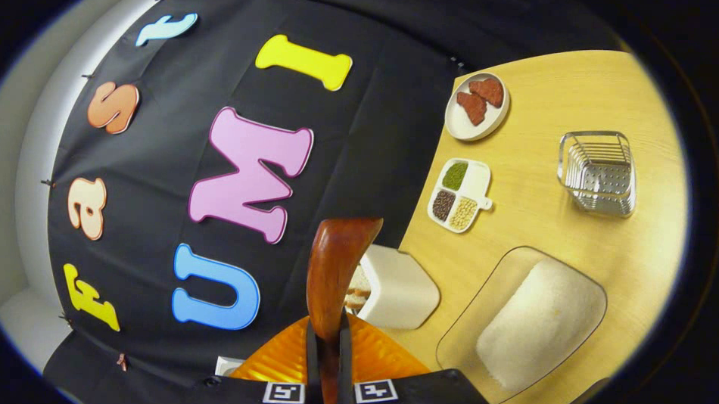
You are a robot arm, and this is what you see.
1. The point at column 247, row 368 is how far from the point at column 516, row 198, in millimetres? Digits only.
432
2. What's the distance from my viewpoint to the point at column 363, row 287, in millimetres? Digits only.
422
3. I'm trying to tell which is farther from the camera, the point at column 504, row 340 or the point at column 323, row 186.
point at column 323, row 186
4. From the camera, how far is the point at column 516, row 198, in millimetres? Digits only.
352
